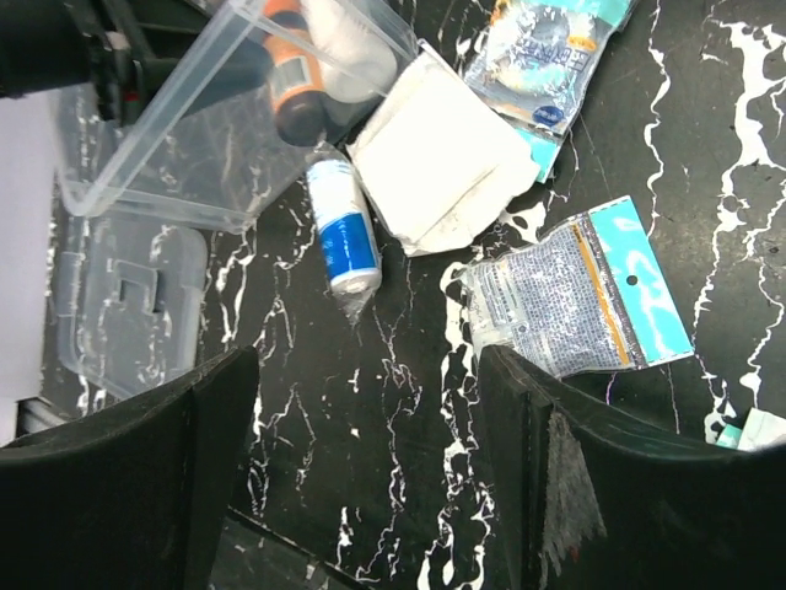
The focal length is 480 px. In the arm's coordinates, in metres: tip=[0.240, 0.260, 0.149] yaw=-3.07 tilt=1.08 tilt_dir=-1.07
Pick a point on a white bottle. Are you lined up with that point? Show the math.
White bottle: at (342, 36)
Where the gripper would land if it went straight down: (515, 342)
Offset right in the picture ≈ -0.074 m
Offset up in the picture ≈ 0.162 m
Picture right, in the arm's axes = (cos(yaw), sin(yaw)) = (cos(-3.07), sin(-3.07)) = (-0.997, -0.072)
Picture up, in the arm's axes = (-sin(yaw), cos(yaw)) = (0.072, -0.997)
Move = offset right × picture right + offset up × picture up = -0.074 × (-0.997, -0.072) + 0.162 × (0.072, -0.997) = (0.085, -0.156) m
New position = tip + move = (0.240, 0.260) + (0.085, -0.156) = (0.325, 0.104) m
Distance to move = √(0.085² + (-0.156)²) = 0.178 m
Lined up (within 0.02 m)? 0.178 ≥ 0.02, so no
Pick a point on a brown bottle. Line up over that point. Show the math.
Brown bottle: at (296, 76)
Where the gripper would land if it went straight down: (515, 342)
Offset right in the picture ≈ -0.105 m
Offset up in the picture ≈ 0.148 m
Picture right, in the arm's axes = (cos(yaw), sin(yaw)) = (cos(-3.07), sin(-3.07)) = (-0.997, -0.072)
Picture up, in the arm's axes = (-sin(yaw), cos(yaw)) = (0.072, -0.997)
Move = offset right × picture right + offset up × picture up = -0.105 × (-0.997, -0.072) + 0.148 × (0.072, -0.997) = (0.115, -0.140) m
New position = tip + move = (0.240, 0.260) + (0.115, -0.140) = (0.355, 0.120) m
Distance to move = √(0.115² + (-0.140)²) = 0.181 m
Lined up before the move (within 0.02 m)? 0.181 ≥ 0.02, so no
